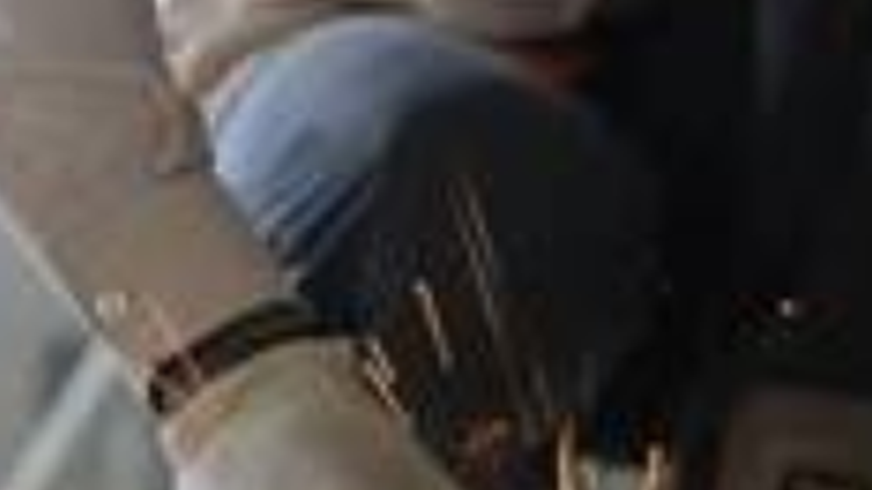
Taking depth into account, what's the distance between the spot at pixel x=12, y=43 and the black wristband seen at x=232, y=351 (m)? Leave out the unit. 0.15
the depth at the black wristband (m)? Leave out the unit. 2.20
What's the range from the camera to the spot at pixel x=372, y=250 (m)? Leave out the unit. 2.47
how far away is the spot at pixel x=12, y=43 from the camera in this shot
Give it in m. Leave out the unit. 2.22
